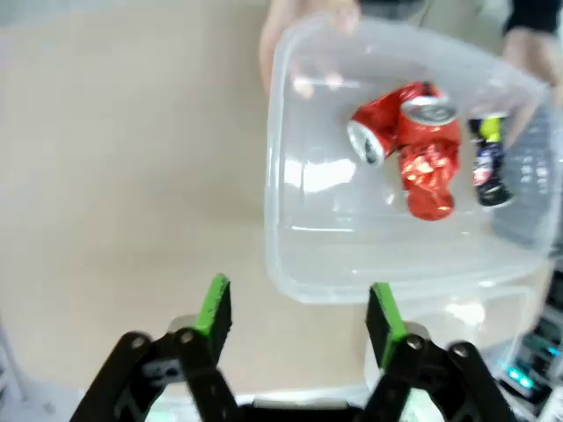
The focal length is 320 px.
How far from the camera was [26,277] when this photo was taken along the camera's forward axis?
373 millimetres

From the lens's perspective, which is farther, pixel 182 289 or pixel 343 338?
pixel 343 338

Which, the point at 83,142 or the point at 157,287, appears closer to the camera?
the point at 83,142

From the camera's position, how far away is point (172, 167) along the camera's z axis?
390mm

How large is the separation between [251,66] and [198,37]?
81mm

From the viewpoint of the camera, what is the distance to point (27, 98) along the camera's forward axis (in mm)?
324

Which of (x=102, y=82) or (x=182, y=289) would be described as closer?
(x=102, y=82)

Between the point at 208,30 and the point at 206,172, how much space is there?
0.19 metres

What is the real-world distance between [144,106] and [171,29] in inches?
4.30

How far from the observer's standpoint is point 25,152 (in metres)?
0.34

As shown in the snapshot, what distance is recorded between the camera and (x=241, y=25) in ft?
1.20

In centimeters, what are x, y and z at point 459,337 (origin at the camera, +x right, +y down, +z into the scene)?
(36.8, 25.2, 55.6)

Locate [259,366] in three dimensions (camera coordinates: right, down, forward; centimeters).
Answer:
(-3.6, 24.2, 47.2)

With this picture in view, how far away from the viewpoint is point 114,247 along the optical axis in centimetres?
39.5

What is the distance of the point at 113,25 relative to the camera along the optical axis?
0.33 metres

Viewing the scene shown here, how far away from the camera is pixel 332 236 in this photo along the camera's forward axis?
408 mm

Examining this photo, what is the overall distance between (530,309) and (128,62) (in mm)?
971
